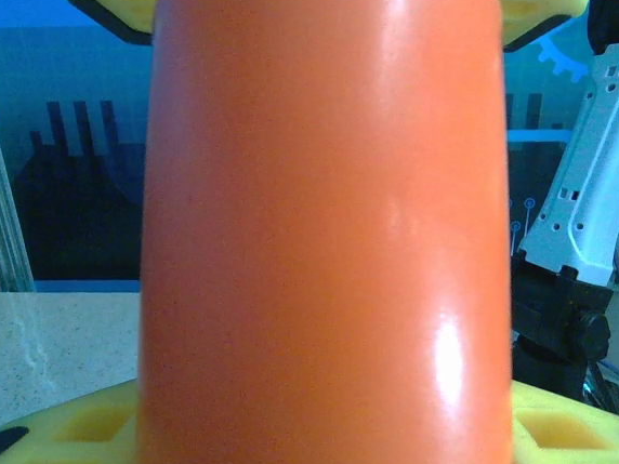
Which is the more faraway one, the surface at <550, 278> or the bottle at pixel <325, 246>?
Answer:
Between the surface at <550, 278> and the bottle at pixel <325, 246>, the one lying at greater depth is the surface at <550, 278>.
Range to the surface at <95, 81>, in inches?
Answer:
The surface at <95, 81> sits 25.6 in from the camera.
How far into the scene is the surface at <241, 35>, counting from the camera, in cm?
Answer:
The depth of the surface at <241, 35> is 5.2 cm.
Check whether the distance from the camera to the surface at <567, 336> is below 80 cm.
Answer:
yes
